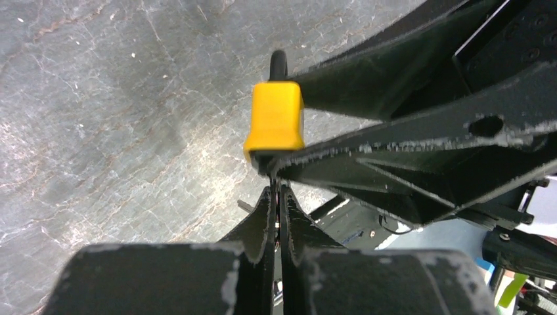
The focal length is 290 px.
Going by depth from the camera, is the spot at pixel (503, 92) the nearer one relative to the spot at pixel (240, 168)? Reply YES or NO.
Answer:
YES
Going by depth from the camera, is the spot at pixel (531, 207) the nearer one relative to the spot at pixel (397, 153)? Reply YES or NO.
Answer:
NO
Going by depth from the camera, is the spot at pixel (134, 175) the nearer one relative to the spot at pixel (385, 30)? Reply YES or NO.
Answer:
NO
